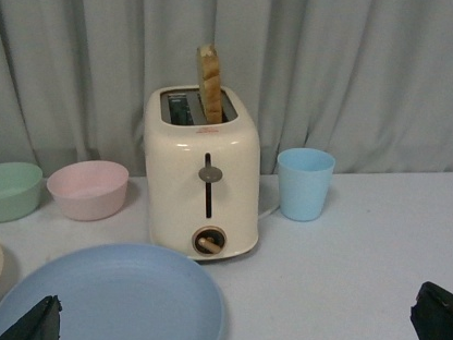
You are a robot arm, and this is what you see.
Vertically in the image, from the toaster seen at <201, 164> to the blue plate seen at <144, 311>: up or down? down
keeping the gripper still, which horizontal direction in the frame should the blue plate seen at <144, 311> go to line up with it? right
